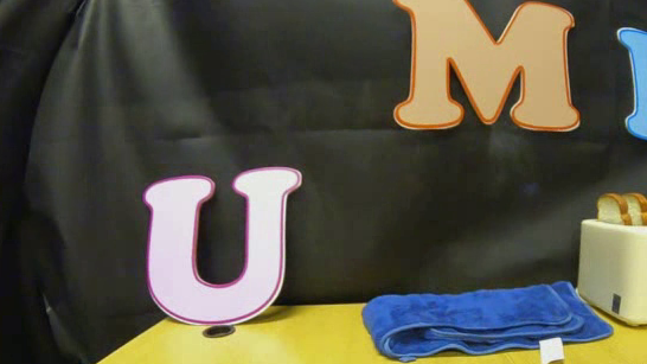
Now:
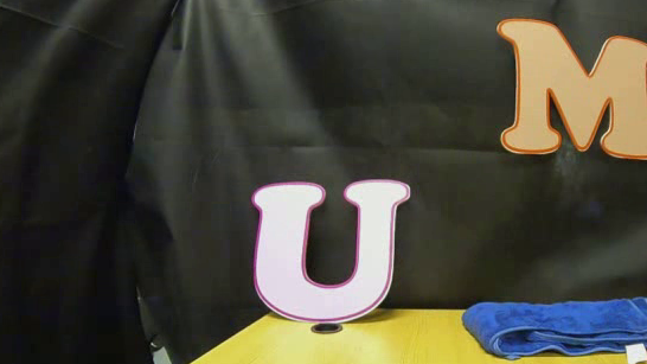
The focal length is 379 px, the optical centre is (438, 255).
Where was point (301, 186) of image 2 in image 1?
[191, 180]
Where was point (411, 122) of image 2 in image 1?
[300, 104]
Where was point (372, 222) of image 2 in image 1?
[262, 214]
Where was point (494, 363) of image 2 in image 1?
out of view
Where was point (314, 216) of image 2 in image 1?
[203, 211]
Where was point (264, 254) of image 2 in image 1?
[156, 254]
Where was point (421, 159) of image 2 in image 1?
[312, 142]
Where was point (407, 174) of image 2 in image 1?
[297, 160]
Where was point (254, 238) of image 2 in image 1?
[146, 239]
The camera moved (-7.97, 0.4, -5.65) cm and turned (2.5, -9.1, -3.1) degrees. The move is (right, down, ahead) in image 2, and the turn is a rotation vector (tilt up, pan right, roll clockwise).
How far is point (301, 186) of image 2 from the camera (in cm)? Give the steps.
In image 1: (191, 180)
Lens distortion: too large to triangulate
Depth by eye ≈ 72.3 cm
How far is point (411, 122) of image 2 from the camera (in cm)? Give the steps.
In image 1: (300, 104)
Lens distortion: too large to triangulate
Depth by eye ≈ 70.2 cm
